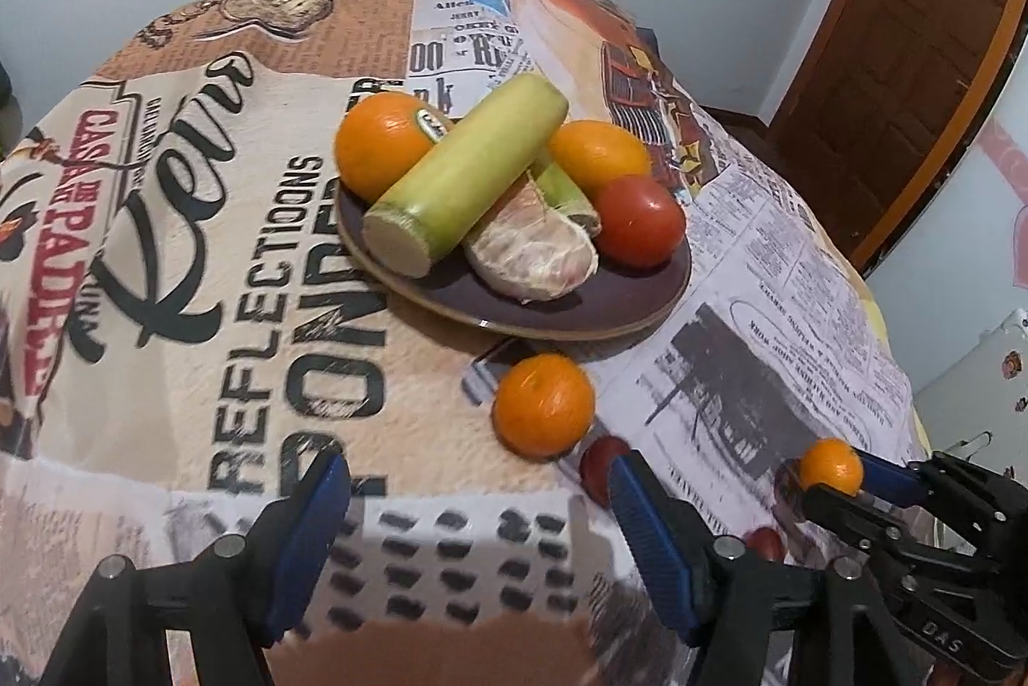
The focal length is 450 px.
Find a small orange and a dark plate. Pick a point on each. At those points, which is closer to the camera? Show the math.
Small orange: pixel (542, 405), depth ≈ 15.0 cm
Dark plate: pixel (615, 301), depth ≈ 20.3 cm
Compare the depths: 15.0 < 20.3
Answer: small orange
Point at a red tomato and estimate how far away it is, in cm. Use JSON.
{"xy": [643, 220], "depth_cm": 19.9}
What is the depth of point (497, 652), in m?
0.12
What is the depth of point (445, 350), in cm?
18.9
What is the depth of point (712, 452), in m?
0.18
